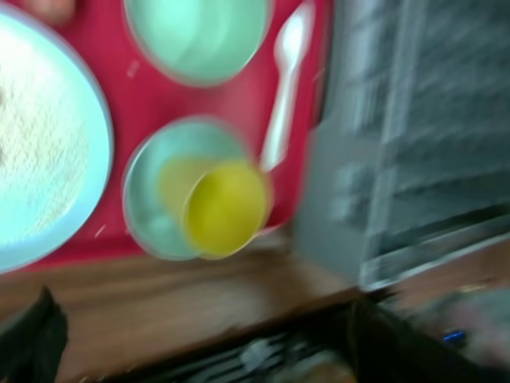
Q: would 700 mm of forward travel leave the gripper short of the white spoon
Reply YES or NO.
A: NO
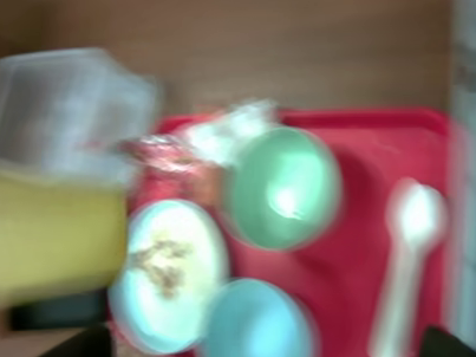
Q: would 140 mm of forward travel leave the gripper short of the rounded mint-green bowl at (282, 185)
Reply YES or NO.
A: YES
